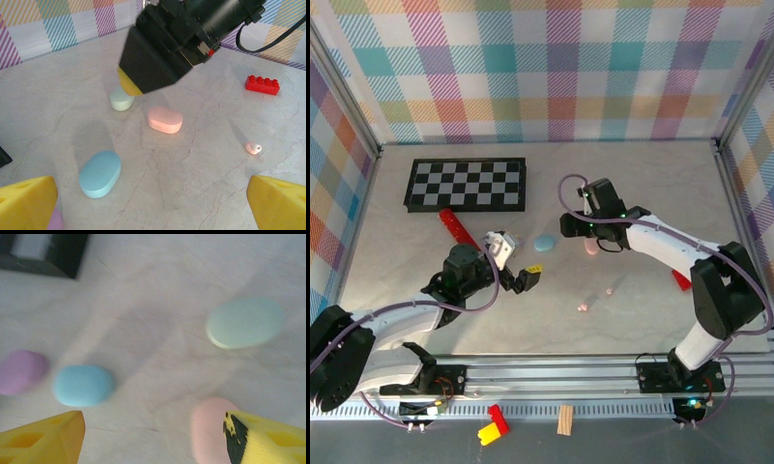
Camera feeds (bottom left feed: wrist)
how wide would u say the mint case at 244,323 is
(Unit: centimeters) ~4.1 cm
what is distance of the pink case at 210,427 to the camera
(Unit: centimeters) ~15.0 cm
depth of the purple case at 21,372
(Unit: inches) ~8.0 in
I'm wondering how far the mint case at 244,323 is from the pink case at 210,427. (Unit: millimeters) ~90 mm
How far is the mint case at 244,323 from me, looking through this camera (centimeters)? ~15.5 cm
